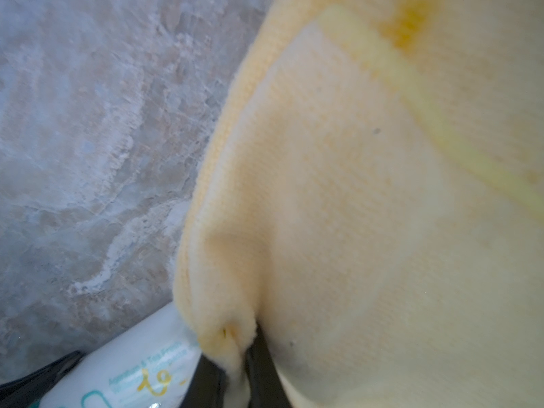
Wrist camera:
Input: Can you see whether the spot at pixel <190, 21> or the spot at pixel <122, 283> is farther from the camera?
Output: The spot at pixel <122, 283>.
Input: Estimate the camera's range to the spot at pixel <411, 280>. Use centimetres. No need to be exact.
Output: About 8 centimetres.
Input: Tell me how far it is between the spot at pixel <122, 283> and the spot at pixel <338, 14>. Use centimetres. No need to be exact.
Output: About 14 centimetres.
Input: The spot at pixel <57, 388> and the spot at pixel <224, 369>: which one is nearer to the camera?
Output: The spot at pixel <224, 369>.
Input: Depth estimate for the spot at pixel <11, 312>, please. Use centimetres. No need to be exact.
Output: About 12 centimetres.
